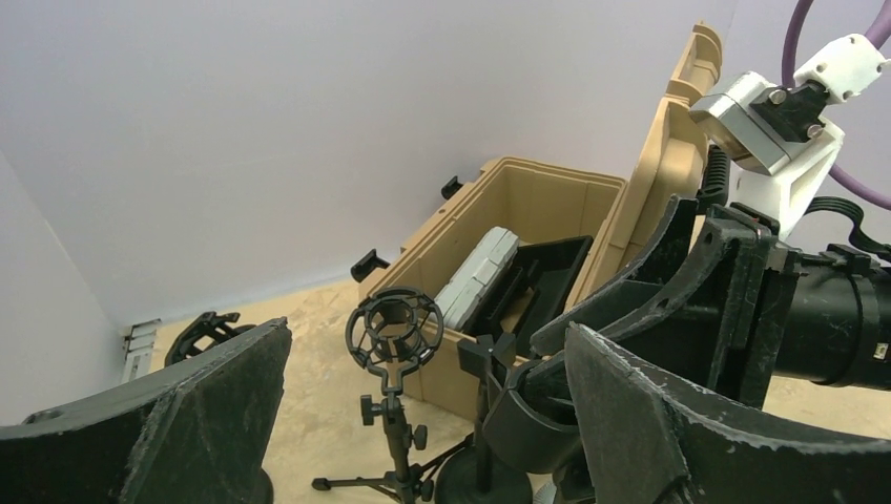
gap fingertips the black shock-mount stand seen at (394, 345): 29.0cm
